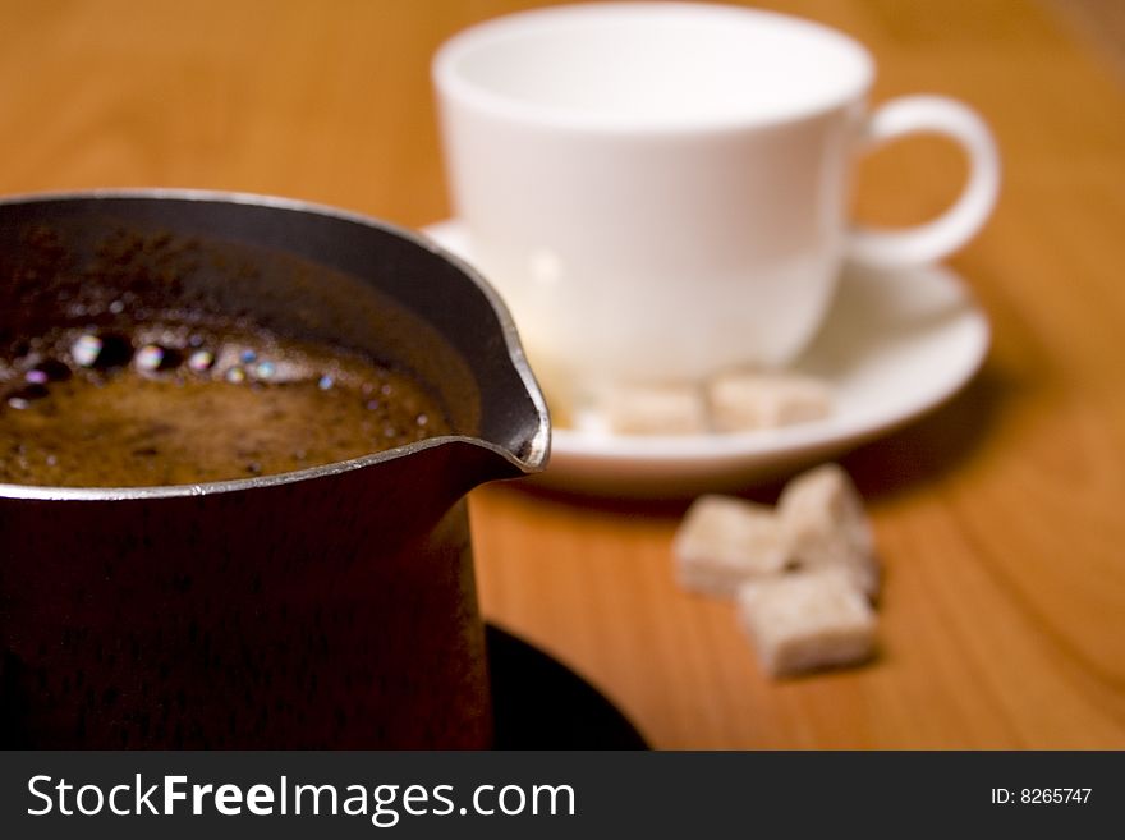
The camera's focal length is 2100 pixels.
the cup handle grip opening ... 0.03 metres.
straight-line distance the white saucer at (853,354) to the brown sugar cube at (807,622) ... 0.10 metres.
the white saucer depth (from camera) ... 0.43 metres.
